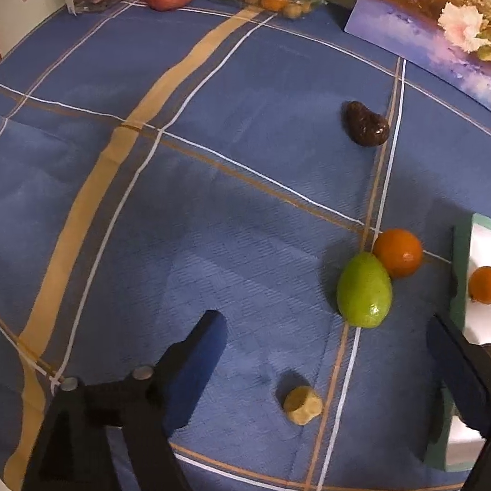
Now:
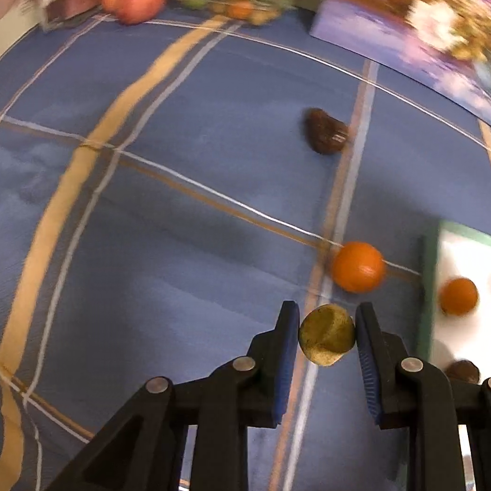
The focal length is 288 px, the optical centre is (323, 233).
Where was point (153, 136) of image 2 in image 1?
[195, 119]
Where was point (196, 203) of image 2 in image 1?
[242, 185]
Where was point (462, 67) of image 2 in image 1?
[487, 69]
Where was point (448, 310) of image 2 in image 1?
[476, 298]
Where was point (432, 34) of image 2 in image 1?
[460, 36]
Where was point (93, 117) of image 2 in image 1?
[130, 98]
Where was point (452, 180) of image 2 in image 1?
[478, 176]
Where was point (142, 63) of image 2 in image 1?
[179, 49]
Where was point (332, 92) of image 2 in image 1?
[367, 87]
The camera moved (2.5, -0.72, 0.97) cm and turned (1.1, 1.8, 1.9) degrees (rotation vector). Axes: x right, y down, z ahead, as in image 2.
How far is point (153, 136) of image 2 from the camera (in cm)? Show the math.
Same point in image 1: (195, 119)
Lens distortion: too large to triangulate
Depth: about 20.2 cm
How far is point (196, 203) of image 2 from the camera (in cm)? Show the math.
Same point in image 1: (242, 185)
Lens distortion: too large to triangulate
Depth: about 19.5 cm
